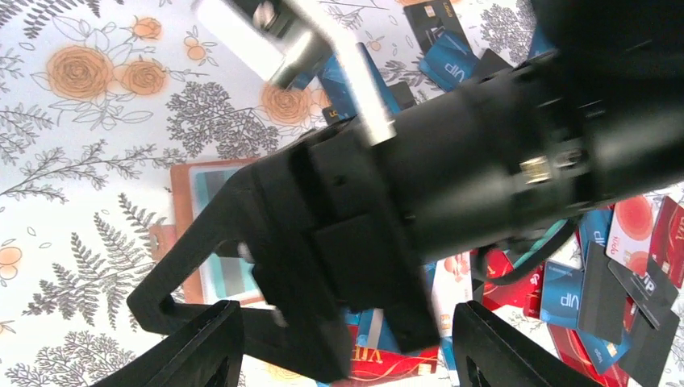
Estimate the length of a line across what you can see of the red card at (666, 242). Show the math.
True size ≈ 8.2 cm
Endpoints: (666, 197), (666, 272)
Apparent size = 272 - 197 = 75 px
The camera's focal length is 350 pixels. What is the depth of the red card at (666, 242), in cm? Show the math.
Depth = focal length × true size / apparent size = 350 × 8.2 / 75 = 38.3 cm
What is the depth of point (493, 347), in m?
0.07
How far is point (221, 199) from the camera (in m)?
0.09
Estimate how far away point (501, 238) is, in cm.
11.2
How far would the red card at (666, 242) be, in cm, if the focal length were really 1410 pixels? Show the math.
Depth = focal length × true size / apparent size = 1410 × 8.2 / 75 = 154.2 cm
